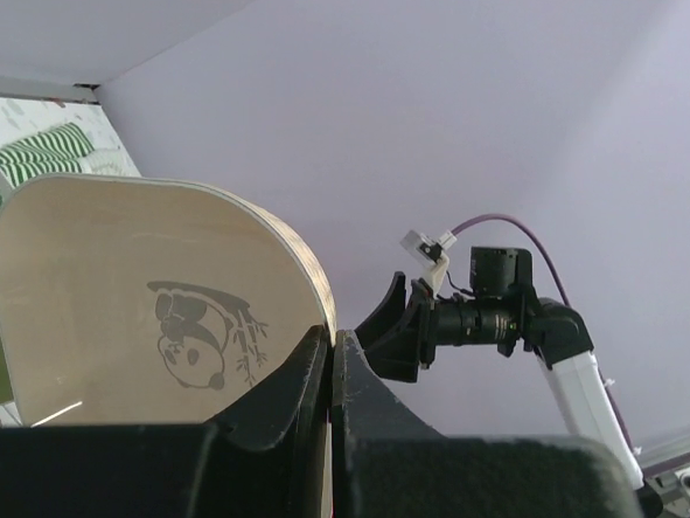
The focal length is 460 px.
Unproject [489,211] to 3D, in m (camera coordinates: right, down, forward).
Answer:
(0.239, -0.079, 0.743)

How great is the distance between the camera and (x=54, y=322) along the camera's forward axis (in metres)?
0.18

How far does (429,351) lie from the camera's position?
522 millimetres

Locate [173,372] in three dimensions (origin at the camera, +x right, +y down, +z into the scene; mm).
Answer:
(-72, 48, 193)

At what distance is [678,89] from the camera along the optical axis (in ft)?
2.21

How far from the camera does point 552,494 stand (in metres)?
0.03

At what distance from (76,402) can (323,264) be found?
608 mm

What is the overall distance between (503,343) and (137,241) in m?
0.46

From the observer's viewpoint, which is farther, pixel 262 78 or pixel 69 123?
pixel 262 78

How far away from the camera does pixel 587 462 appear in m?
0.03

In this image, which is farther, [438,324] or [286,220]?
[286,220]

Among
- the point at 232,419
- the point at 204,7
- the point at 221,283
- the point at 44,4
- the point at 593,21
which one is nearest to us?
the point at 232,419

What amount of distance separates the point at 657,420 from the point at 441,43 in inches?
30.99

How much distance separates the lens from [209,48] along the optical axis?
69.9cm

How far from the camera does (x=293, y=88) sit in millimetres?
711

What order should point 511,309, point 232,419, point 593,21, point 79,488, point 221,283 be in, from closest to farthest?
point 79,488 → point 232,419 → point 221,283 → point 511,309 → point 593,21

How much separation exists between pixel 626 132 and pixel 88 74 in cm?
80.8

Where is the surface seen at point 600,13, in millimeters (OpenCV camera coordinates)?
(375, -360, 651)

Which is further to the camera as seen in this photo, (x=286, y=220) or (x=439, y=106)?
(x=286, y=220)

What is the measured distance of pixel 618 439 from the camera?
53.3 centimetres

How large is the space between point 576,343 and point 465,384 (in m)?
0.33

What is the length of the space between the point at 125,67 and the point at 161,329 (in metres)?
0.64

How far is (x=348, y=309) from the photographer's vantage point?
80.9 centimetres
